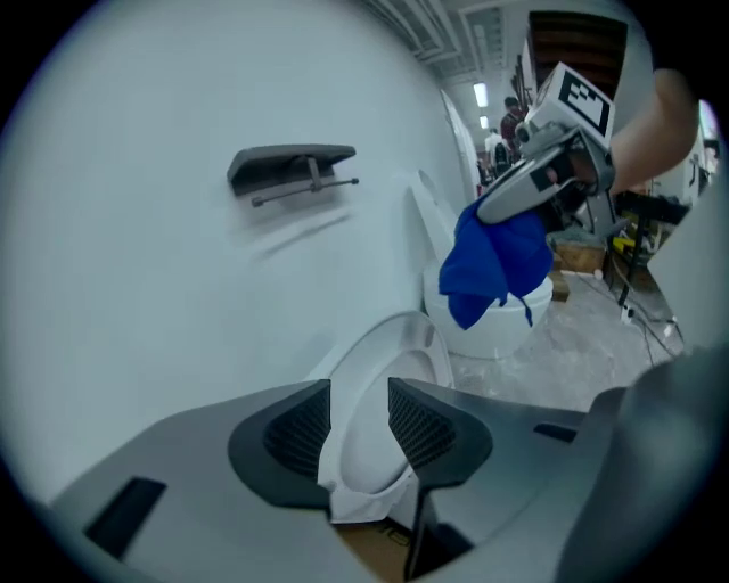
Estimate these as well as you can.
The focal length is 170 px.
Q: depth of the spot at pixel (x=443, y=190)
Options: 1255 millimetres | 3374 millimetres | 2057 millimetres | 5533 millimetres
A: 1255 millimetres
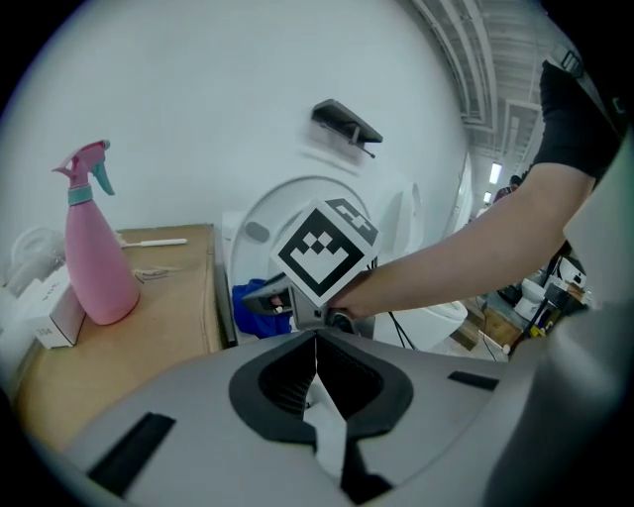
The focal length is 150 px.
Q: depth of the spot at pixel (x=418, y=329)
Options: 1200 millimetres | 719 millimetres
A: 719 millimetres
